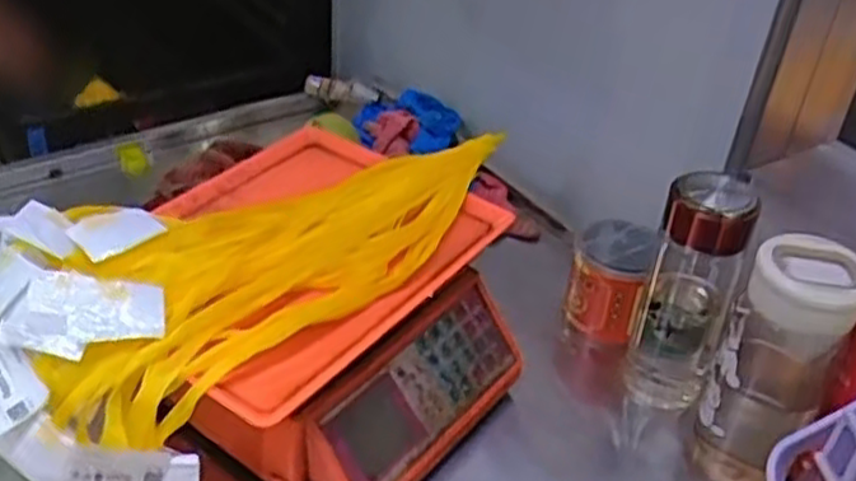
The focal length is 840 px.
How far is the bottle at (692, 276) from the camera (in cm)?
66.6
